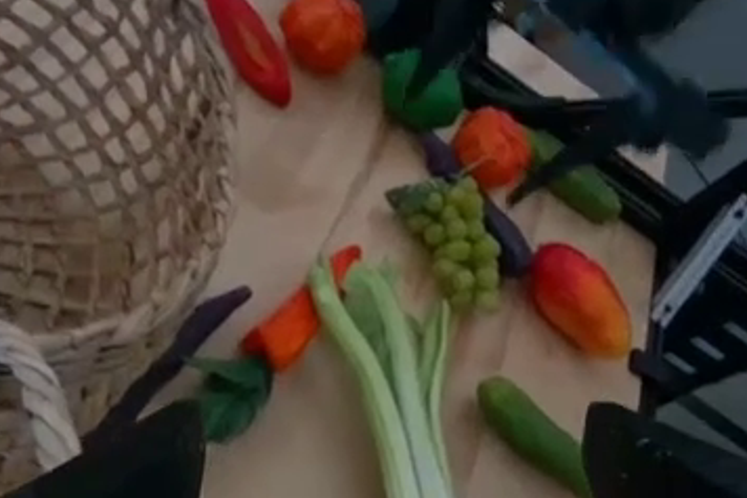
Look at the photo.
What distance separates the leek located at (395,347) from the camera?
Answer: 0.479 m
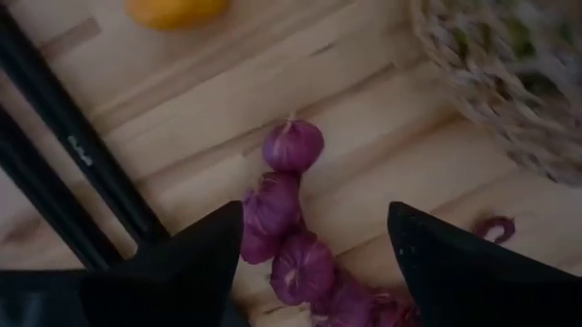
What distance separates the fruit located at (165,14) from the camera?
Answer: 0.192 m
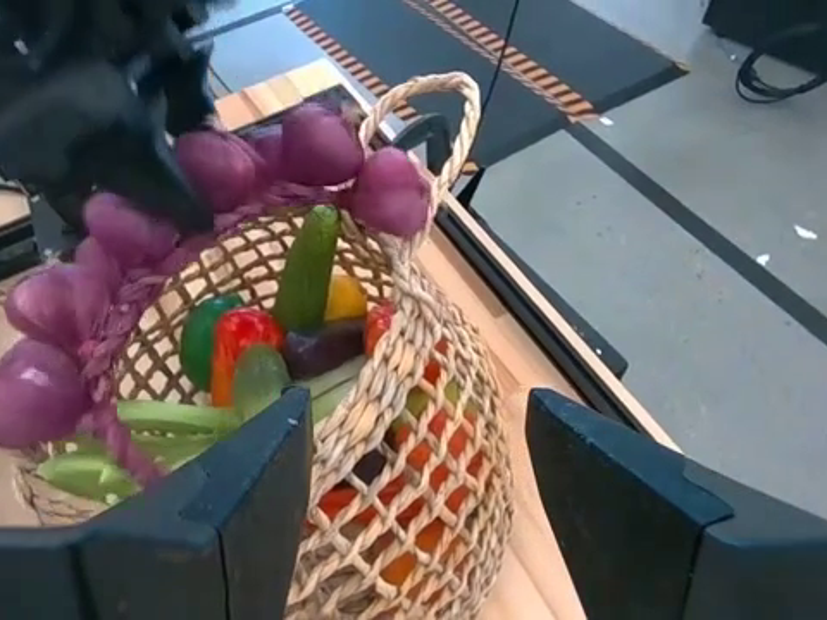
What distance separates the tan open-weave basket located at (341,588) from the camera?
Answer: 0.293 m
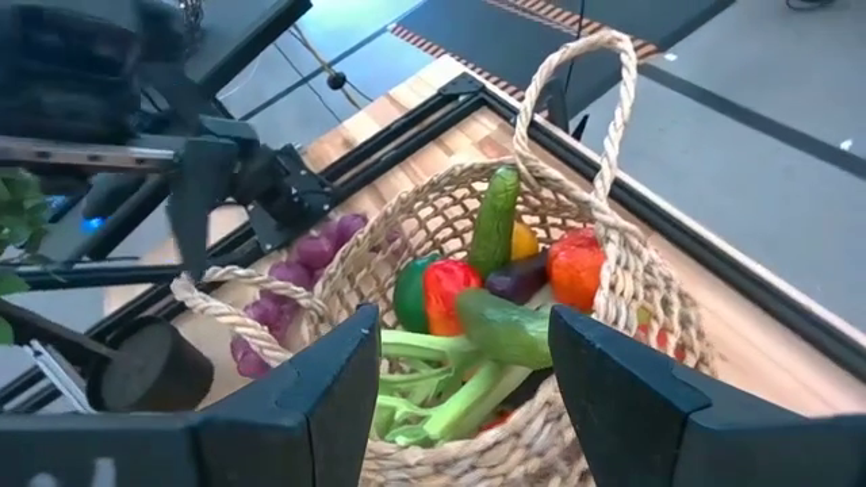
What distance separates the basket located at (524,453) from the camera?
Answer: 0.227 m
